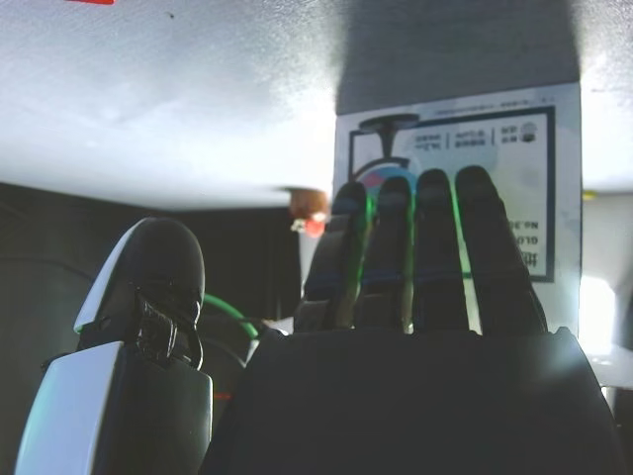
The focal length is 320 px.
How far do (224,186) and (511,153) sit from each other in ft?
1.371

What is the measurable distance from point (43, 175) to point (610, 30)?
0.666m

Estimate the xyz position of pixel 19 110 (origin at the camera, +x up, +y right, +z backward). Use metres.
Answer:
(0.105, -0.245, -0.241)

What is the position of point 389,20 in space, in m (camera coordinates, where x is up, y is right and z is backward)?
(0.096, 0.023, -0.136)

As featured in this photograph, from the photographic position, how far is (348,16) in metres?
0.134

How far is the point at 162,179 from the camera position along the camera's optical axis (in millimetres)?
467

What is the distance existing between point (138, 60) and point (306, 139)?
0.432ft

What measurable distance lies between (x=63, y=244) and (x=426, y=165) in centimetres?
80.5

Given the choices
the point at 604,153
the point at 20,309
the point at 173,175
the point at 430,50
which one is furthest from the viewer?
the point at 20,309

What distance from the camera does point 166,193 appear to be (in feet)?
1.928

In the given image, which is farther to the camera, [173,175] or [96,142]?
[173,175]

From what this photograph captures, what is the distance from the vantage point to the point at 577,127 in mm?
170

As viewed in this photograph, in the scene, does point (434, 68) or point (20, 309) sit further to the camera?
point (20, 309)

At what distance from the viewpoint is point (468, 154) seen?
18.9cm

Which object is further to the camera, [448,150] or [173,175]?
[173,175]

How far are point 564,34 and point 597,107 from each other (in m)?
0.086

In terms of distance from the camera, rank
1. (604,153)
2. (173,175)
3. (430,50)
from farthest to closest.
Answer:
(173,175), (604,153), (430,50)

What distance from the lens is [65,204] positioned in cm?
68.1

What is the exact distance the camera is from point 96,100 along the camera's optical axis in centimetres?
22.0

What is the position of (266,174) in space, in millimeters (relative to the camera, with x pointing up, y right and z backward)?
(90, -87, -405)

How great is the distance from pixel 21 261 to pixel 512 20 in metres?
0.864

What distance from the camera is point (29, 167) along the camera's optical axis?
0.433m

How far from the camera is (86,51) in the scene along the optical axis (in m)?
0.164
